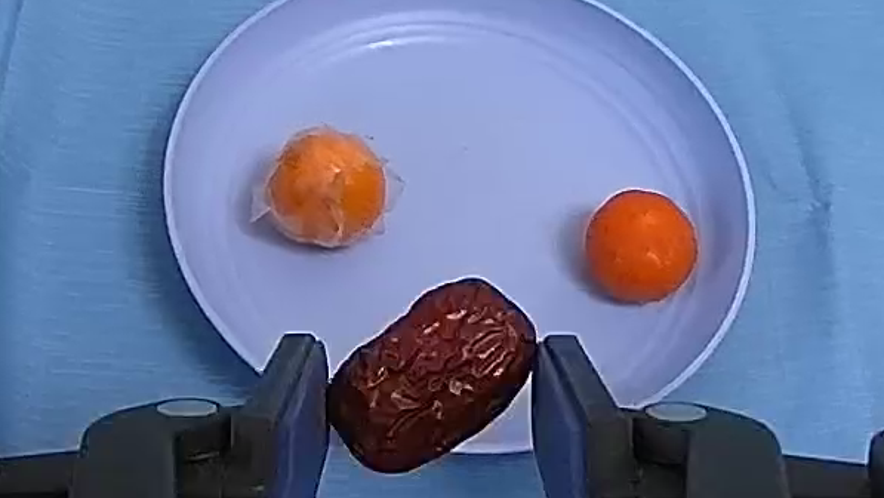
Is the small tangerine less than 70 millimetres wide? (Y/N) Y
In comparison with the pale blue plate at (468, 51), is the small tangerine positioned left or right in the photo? right
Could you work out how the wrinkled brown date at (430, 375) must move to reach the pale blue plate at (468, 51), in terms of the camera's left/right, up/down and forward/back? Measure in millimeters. 13 millimetres right, 54 millimetres up and 273 millimetres forward
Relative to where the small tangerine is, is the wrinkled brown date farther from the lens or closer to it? closer
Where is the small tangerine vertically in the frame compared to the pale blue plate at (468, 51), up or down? down
